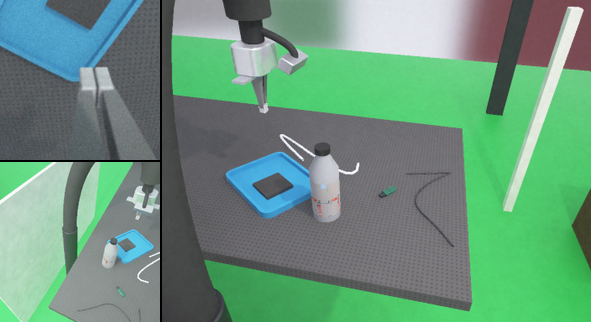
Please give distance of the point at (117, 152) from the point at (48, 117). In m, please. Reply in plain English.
0.347 metres or so.

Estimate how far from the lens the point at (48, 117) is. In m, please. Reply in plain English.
Close to 0.406 metres.

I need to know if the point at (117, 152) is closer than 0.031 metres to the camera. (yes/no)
no

